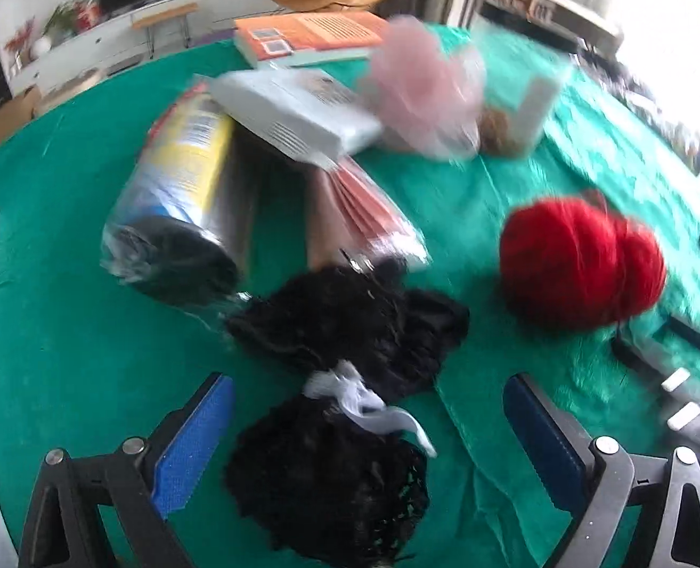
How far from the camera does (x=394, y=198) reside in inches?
7.66

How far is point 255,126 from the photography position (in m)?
0.136

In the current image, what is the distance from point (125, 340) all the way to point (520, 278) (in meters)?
0.200

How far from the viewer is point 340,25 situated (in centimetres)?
33.3

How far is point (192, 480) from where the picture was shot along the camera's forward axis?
2.92 inches

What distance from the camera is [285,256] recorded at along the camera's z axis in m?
0.174

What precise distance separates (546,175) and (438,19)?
2.508 metres

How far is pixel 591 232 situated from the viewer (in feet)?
0.369

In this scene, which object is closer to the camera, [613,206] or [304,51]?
[613,206]

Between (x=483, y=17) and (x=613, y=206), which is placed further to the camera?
(x=613, y=206)

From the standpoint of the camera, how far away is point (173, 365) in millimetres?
139

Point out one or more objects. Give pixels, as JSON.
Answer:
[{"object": "black mesh pouf", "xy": [332, 427]}]

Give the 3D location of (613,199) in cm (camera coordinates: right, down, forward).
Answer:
(25.0, -8.1, 23.0)

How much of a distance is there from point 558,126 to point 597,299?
283 mm

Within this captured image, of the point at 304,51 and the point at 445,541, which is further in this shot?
the point at 304,51

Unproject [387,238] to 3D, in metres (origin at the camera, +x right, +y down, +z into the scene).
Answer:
(0.016, -0.020, 0.142)

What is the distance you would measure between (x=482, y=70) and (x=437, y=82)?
4.8 cm

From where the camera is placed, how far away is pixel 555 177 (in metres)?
0.230
